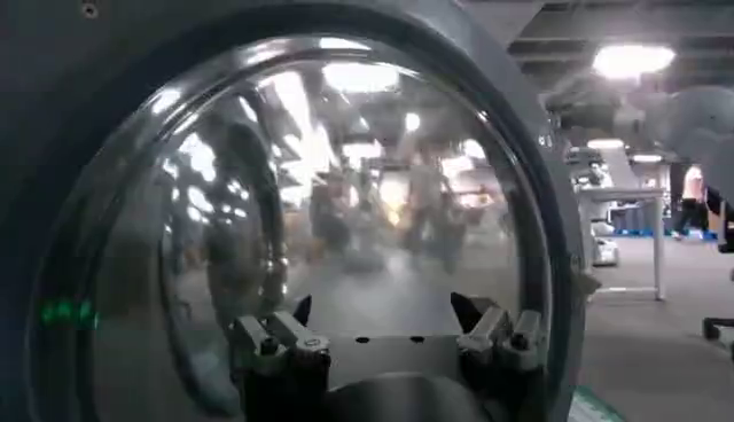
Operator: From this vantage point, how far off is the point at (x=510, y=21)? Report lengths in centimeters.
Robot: 564.5 centimeters
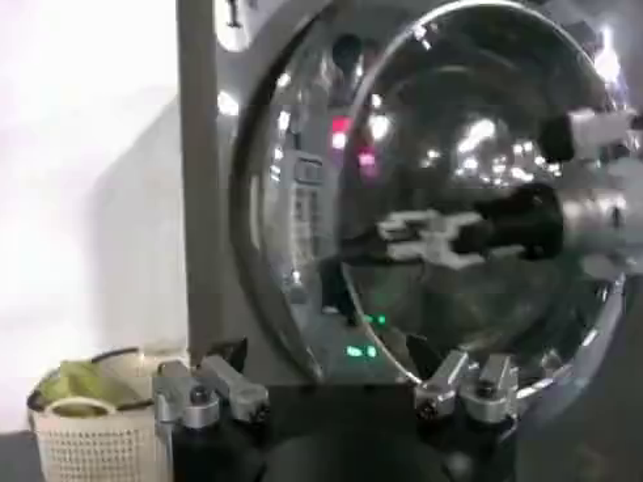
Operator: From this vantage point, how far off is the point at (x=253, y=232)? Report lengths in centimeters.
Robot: 51.1 centimeters
